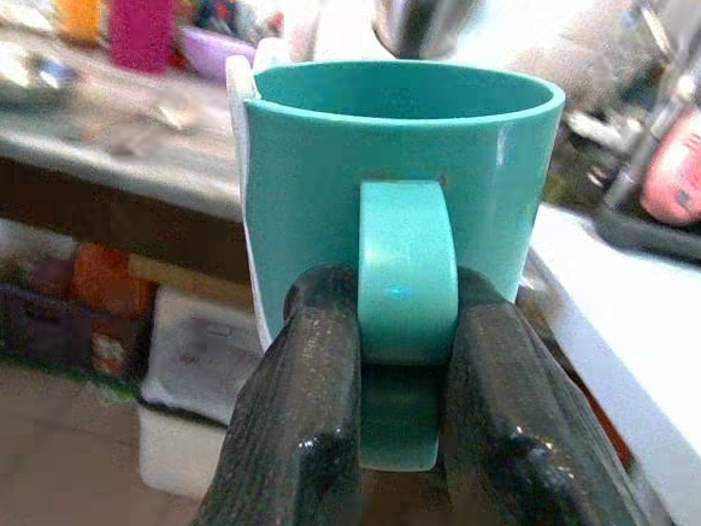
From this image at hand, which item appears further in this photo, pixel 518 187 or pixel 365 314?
pixel 518 187

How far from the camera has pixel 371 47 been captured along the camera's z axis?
0.78 meters

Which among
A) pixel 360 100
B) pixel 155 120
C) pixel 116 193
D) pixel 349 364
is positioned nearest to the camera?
pixel 349 364

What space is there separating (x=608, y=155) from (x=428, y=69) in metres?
0.75

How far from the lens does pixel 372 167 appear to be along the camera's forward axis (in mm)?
90

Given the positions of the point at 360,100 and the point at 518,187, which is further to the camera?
the point at 360,100

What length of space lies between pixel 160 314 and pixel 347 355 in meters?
0.99

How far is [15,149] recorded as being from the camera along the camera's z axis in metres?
0.38

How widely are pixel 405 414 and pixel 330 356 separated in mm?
26

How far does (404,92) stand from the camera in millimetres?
162

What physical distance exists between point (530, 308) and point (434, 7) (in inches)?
20.20

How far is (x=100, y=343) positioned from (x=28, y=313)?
160mm

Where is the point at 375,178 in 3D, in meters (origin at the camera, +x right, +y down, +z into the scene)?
(0.005, -0.016, 0.091)

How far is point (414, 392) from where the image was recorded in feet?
0.26

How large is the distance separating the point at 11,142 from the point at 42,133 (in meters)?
0.03

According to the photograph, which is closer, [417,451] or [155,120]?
[417,451]

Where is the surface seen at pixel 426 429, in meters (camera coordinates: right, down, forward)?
(0.013, 0.028, 0.084)

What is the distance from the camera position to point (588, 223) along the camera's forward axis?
697 mm

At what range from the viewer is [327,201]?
0.10 meters

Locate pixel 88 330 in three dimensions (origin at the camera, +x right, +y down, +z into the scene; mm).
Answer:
(-569, 146, 1044)

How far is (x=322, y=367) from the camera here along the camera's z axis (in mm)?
62

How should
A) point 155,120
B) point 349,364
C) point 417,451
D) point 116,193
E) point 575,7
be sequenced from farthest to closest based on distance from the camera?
point 575,7, point 155,120, point 116,193, point 417,451, point 349,364

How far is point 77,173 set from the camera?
0.38 meters
